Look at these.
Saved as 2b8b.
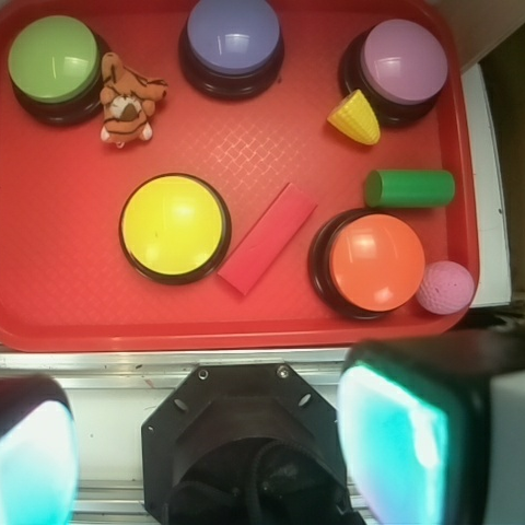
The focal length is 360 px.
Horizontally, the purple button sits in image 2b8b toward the right.
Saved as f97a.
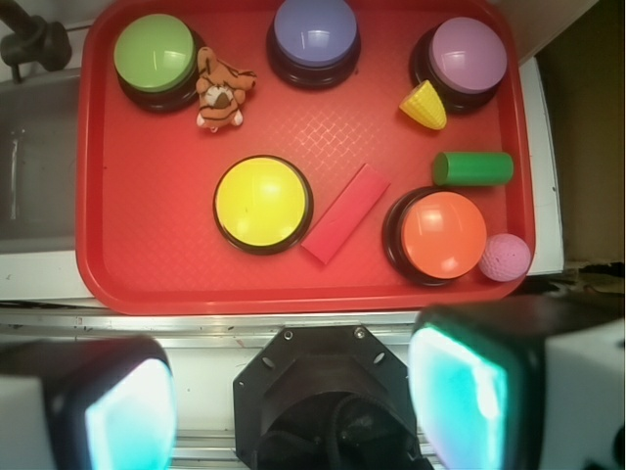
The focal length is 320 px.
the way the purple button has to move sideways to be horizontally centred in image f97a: left.
